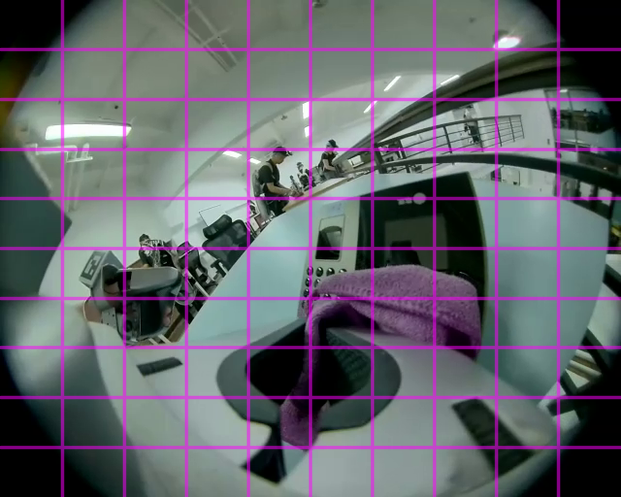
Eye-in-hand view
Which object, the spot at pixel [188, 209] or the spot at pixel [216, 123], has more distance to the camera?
spot at pixel [188, 209]
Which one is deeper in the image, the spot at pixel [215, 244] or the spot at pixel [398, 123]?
spot at pixel [215, 244]
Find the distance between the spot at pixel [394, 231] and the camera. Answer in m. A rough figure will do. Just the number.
0.10
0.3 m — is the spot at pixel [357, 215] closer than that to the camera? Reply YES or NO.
YES
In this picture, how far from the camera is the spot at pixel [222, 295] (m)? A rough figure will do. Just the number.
0.35
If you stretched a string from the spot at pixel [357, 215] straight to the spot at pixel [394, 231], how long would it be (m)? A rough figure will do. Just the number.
0.04
